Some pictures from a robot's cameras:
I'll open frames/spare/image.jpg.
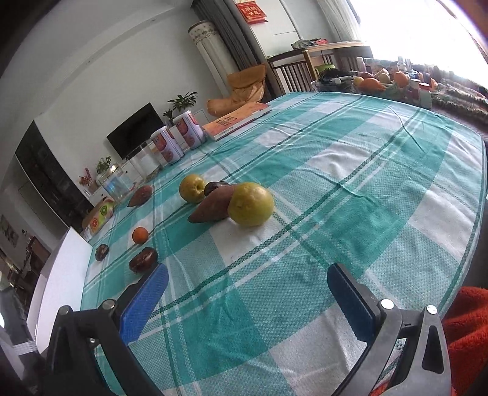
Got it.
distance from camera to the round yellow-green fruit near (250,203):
7.7 in
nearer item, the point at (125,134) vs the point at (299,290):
The point at (299,290)
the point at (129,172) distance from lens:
20.9 in
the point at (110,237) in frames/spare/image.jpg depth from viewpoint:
16.0 in
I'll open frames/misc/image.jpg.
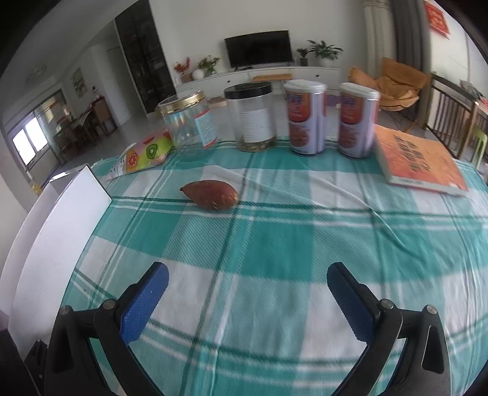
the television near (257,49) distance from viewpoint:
70.8 in
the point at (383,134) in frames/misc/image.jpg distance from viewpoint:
10.2 in
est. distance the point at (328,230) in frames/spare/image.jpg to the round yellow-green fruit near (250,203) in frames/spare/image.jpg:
3.3 in
